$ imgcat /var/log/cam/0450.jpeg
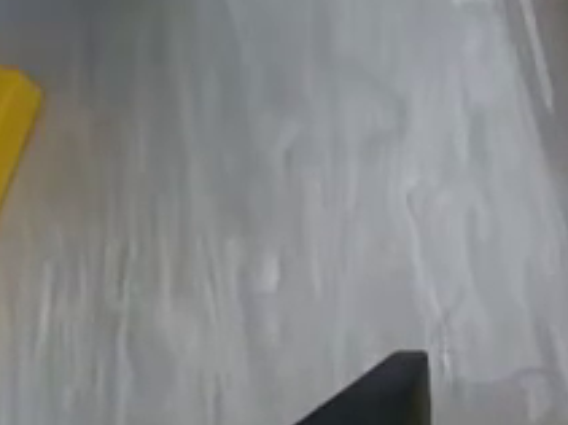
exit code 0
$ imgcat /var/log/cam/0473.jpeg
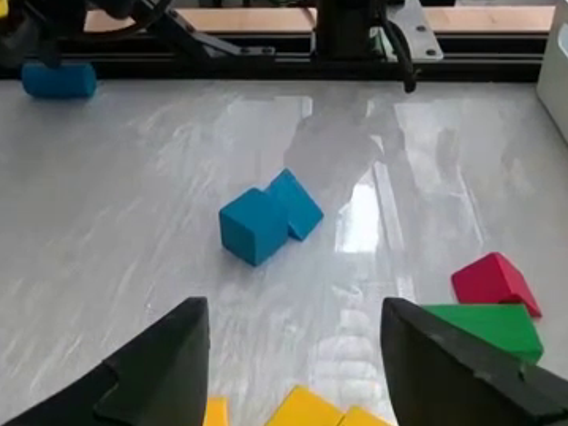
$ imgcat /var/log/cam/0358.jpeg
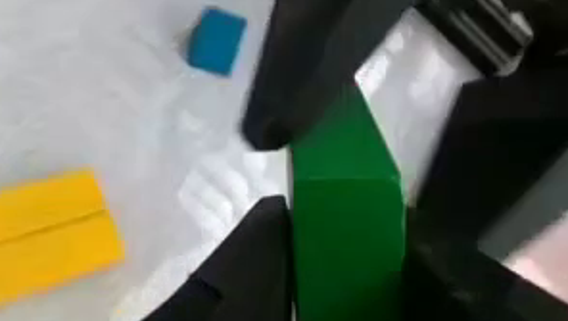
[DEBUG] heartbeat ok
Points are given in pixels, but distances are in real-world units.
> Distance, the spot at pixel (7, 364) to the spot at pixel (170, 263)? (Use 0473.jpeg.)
My estimate is 10.6 cm.
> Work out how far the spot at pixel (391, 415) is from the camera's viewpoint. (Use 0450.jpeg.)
Around 8.5 cm.
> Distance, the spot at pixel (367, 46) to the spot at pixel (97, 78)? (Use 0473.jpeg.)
My estimate is 26.6 cm.
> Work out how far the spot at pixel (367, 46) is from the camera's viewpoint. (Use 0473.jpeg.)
I'd say 48.8 cm.
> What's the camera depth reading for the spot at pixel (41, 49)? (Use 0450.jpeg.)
26.9 cm, roughly.
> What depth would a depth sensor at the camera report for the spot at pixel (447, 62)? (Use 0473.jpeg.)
The camera is 48.4 cm from the spot at pixel (447, 62).
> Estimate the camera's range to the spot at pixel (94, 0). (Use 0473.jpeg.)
Roughly 36.0 cm from the viewpoint.
